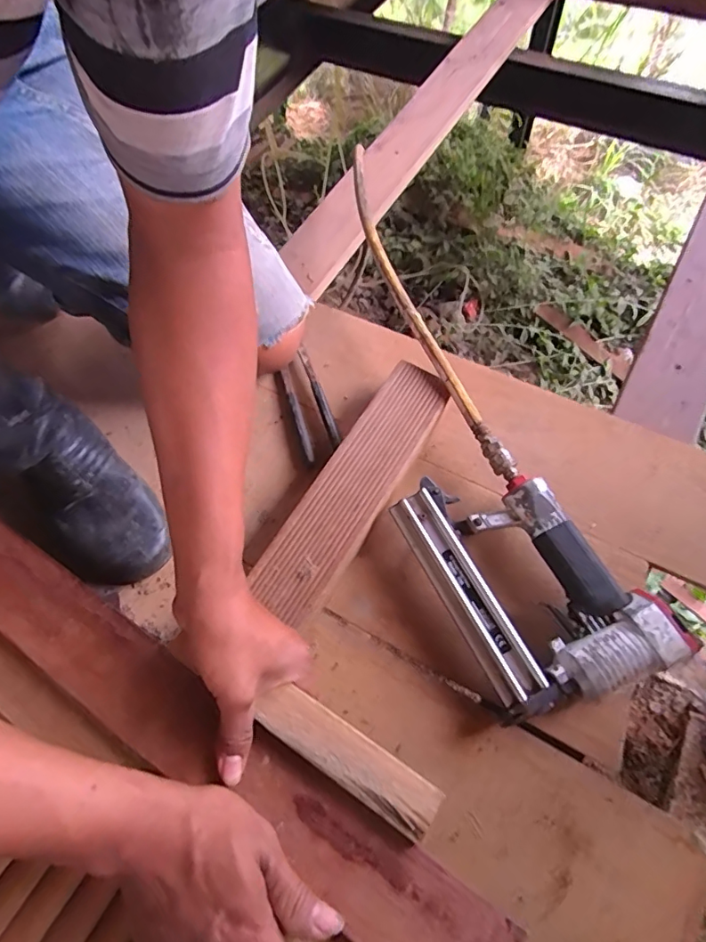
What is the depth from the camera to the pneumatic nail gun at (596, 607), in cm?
45.2
